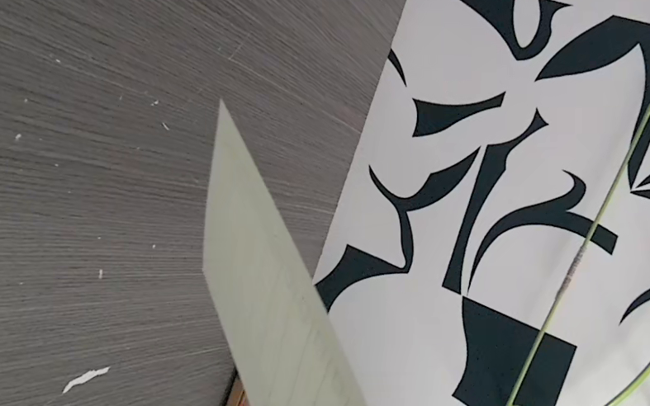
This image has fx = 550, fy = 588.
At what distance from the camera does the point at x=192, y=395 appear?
around 50.5 cm
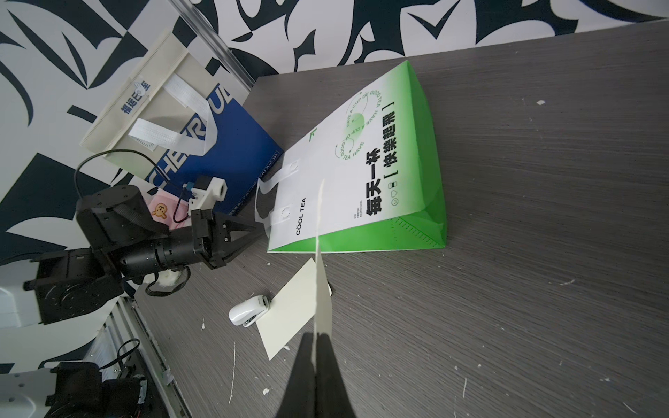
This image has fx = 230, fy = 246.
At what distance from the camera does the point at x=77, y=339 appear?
around 60.7 cm
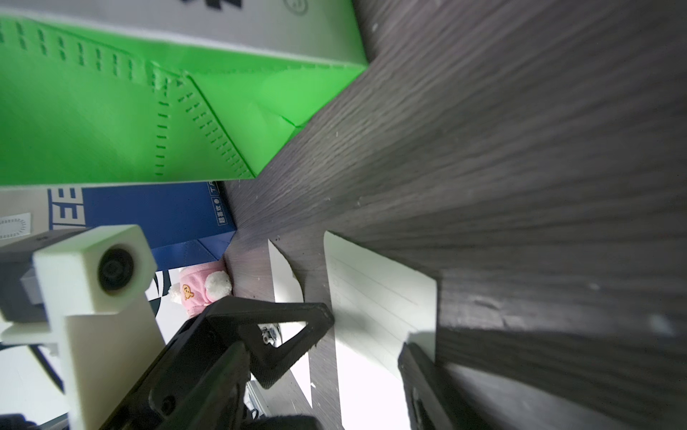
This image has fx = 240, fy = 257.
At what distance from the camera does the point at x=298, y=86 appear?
around 9.5 cm
